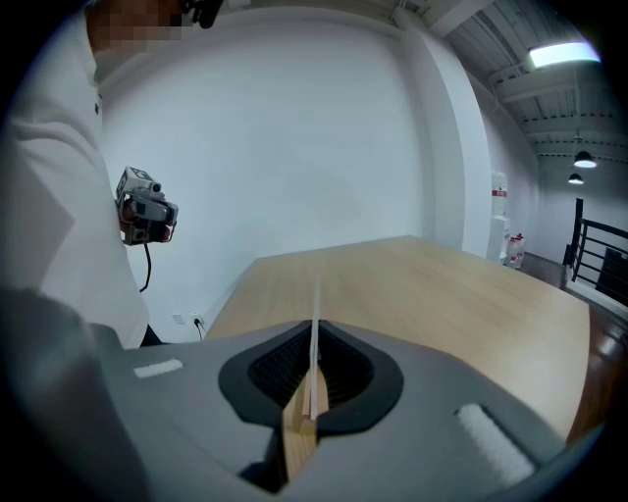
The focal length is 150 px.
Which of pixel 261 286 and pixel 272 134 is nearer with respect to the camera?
pixel 261 286

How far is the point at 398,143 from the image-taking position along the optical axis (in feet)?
2.55

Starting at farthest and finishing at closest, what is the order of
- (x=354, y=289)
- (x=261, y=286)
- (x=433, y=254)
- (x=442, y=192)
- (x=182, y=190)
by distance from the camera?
(x=442, y=192) > (x=182, y=190) > (x=433, y=254) > (x=261, y=286) > (x=354, y=289)

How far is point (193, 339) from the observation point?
86.6 cm

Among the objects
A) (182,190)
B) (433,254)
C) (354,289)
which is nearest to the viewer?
(354,289)

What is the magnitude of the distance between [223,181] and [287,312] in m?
0.76

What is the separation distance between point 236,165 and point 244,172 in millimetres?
61

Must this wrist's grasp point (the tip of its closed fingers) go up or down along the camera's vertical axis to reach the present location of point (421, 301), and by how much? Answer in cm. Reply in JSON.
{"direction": "down", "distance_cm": 8.3}

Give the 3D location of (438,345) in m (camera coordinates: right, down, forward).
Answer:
(0.227, 0.179, 0.197)

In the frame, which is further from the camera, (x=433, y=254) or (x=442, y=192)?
(x=442, y=192)

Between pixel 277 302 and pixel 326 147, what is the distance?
809 mm

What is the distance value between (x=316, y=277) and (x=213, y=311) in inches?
33.80

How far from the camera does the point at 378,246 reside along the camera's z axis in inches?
30.53

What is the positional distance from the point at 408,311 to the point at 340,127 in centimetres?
94.4

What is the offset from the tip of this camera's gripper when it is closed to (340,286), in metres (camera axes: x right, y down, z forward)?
(0.086, 0.065, 0.339)

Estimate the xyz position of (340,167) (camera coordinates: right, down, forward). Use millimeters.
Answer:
(140, -462, 771)

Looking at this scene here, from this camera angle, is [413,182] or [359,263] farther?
[413,182]

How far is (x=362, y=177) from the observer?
0.80 metres

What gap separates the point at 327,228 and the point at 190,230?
81.6 cm

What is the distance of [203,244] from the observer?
757 mm

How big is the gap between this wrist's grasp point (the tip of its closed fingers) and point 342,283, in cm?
37.2

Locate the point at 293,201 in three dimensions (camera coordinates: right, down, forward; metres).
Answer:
(-0.117, -0.258, 0.783)

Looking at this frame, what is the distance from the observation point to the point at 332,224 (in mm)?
847

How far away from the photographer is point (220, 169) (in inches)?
26.57

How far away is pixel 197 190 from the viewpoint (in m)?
0.68

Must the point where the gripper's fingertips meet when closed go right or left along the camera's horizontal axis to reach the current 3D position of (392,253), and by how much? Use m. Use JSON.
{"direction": "right", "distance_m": 0.373}

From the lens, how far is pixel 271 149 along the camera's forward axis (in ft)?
2.28
